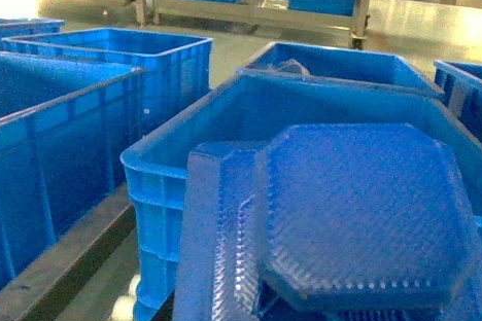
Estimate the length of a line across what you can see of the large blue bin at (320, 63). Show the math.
True size ≈ 34.4 cm
Edge pixels: (255, 55), (427, 78)
Apparent size = sqrt((427 - 255)^2 + (78 - 55)^2) = 174 px
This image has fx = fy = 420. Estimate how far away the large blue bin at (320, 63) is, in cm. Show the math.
Depth = focal length * true size / apparent size = 420 * 34.4 / 174 = 83.0 cm
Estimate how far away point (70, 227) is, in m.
0.473
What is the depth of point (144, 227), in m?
0.328
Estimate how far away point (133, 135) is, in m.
0.649
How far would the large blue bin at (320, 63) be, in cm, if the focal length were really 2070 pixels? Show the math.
Depth = focal length * true size / apparent size = 2070 * 34.4 / 174 = 409.2 cm
